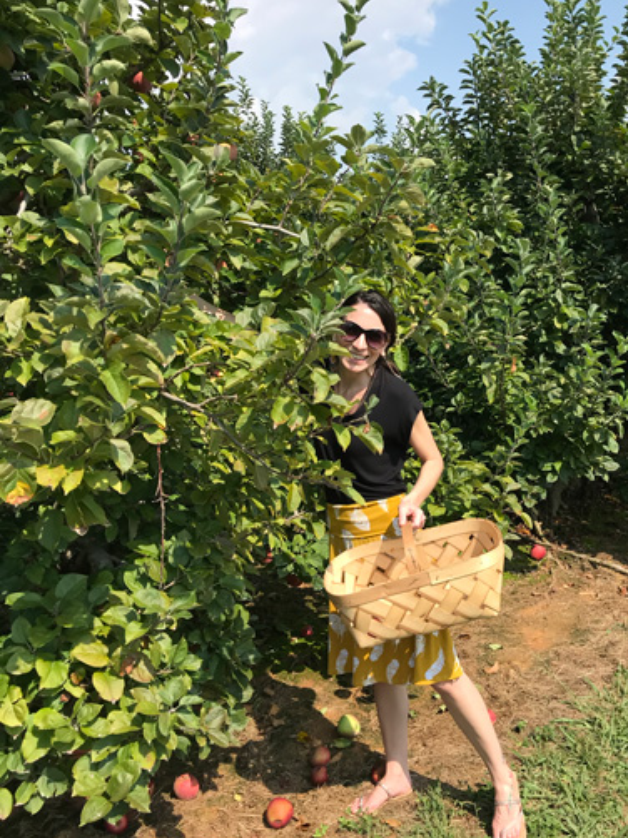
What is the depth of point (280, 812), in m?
2.65
